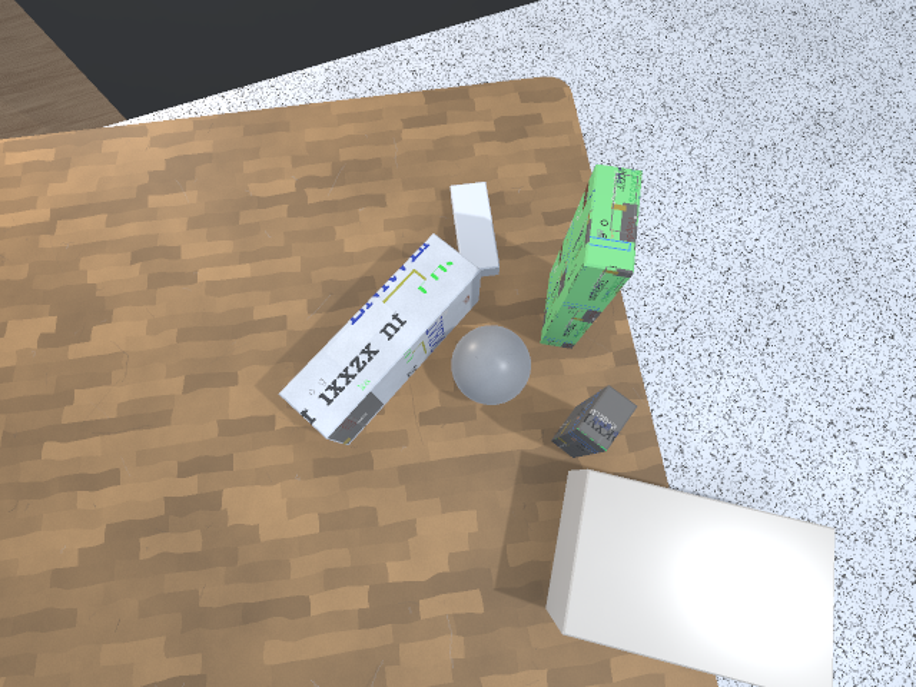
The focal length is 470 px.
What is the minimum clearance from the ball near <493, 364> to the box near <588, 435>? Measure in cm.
2.9
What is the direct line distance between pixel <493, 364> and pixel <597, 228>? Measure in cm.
8.4
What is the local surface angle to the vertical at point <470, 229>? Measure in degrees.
90
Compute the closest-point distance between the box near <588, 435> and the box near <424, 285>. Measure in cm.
8.4
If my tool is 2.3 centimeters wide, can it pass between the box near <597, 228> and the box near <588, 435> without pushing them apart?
yes
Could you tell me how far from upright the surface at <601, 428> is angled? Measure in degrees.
90
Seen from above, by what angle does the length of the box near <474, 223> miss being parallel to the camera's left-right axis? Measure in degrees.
83
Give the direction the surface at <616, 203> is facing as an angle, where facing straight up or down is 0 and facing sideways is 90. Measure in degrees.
0
